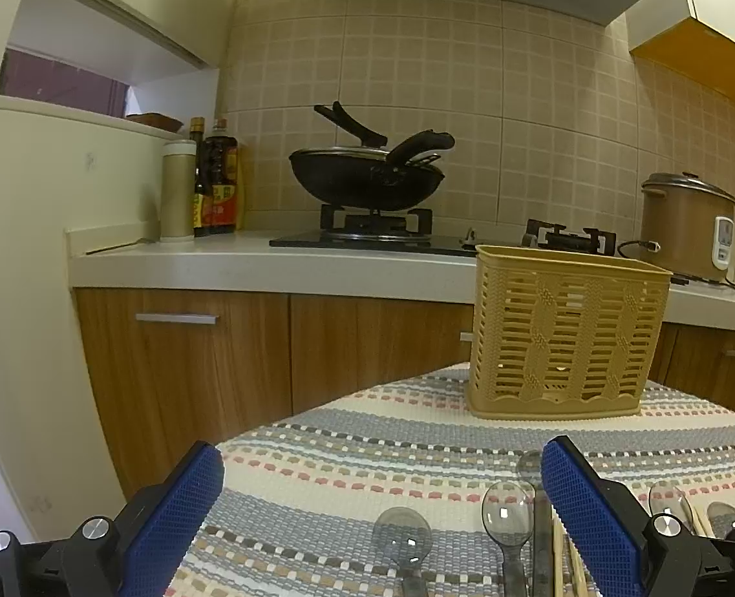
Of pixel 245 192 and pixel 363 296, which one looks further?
pixel 245 192

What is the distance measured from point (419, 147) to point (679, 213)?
0.68 meters

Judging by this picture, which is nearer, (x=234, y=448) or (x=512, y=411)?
(x=234, y=448)

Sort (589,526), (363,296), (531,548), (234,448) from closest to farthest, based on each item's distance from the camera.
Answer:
(589,526) → (531,548) → (234,448) → (363,296)

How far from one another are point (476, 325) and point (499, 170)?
0.82 meters

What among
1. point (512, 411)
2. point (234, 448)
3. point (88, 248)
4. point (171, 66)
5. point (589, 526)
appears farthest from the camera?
point (171, 66)

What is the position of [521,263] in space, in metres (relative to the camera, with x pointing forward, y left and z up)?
(0.297, -0.121, 0.029)

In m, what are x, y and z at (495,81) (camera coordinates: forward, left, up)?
(0.964, -0.351, 0.622)

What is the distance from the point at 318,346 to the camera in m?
0.54

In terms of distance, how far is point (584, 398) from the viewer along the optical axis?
1.054ft

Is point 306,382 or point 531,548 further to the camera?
point 306,382

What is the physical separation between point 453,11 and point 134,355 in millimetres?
1177

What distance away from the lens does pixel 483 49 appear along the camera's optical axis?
0.94m

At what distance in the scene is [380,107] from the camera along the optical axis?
101.0 centimetres

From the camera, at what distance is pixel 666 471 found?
0.755 ft

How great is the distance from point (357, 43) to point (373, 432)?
106.9 centimetres

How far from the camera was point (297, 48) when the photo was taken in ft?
3.23

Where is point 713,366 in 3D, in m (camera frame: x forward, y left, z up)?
(0.497, -0.610, -0.103)

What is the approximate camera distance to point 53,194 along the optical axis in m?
0.48

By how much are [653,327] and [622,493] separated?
1.026ft

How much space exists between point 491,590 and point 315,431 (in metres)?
0.19

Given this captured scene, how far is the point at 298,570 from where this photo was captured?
17.6cm

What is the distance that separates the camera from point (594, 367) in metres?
0.31
